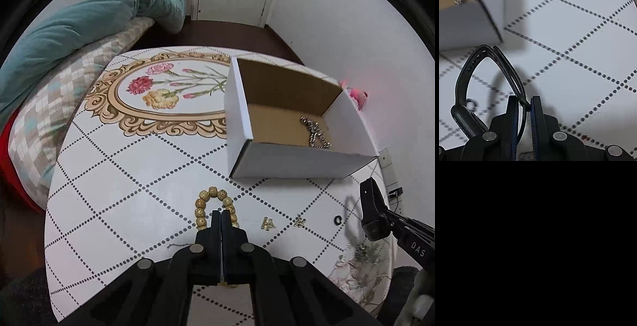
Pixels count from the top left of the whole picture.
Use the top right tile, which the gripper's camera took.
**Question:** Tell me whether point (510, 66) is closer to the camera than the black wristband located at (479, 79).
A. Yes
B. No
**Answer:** A.

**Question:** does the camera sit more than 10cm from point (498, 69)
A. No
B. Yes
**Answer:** B.

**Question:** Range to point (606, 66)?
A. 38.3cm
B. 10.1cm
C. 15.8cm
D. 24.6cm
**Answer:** C.

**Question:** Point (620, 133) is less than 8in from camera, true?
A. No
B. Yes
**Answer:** B.

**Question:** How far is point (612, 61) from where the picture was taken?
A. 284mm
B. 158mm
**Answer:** B.

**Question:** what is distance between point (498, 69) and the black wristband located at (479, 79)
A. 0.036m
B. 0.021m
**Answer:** B.

